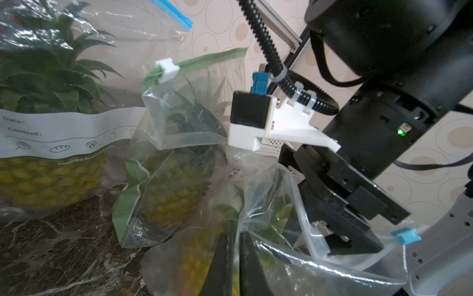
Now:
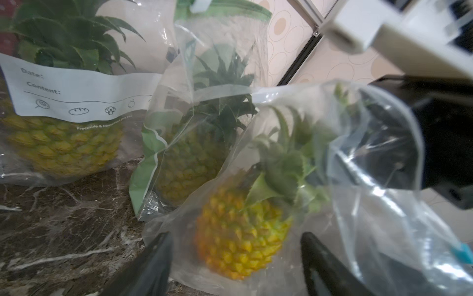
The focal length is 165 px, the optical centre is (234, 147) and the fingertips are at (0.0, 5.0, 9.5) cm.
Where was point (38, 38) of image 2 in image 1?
[20, 86]
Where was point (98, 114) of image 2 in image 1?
[79, 149]
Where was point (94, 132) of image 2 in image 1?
[76, 164]
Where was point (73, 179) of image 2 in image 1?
[55, 211]
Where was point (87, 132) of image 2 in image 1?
[69, 166]
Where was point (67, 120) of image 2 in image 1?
[48, 157]
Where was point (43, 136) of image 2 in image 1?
[24, 173]
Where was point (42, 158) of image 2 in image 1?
[23, 194]
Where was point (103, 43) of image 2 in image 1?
[83, 86]
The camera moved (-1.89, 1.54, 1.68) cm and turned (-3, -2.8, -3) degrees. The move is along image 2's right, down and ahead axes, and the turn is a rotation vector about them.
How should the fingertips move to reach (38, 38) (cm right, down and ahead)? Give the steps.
Match in image 1: (20, 86)
Lens distortion: small
With the camera's turn undone = (20, 86) rotated by (3, 2.8, 3) degrees = (40, 69)
Parallax in y = 69 - 38 = 31 px
Pixels from centre = 69 - 147 = -78 px
Depth = (focal length * move down - pixels from centre * move ahead) / parallax = (165 * 1.54 - (-78) * 1.68) / 31 = (254.1 - (-131.04)) / 31 = 385.14 / 31 = 12.4 cm
Right of the camera ~ -14.7 cm
Down from the camera ~ -7.7 cm
Offset = (right, down, depth) - fingertips = (-14.7, -7.7, 12.4) - (0.0, 5.0, 9.5) = (-14.7, -12.7, 2.9) cm
Between the fingers? no
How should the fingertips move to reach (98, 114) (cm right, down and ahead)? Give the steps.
Match in image 1: (79, 149)
Lens distortion: small, but non-square pixels can throw off triangulation
Depth ~ 17.8 cm
Right of the camera ~ -14.7 cm
Down from the camera ~ -3.4 cm
Offset = (right, down, depth) - fingertips = (-14.7, -3.4, 17.8) - (0.0, 5.0, 9.5) = (-14.7, -8.4, 8.3) cm
Between the fingers? no
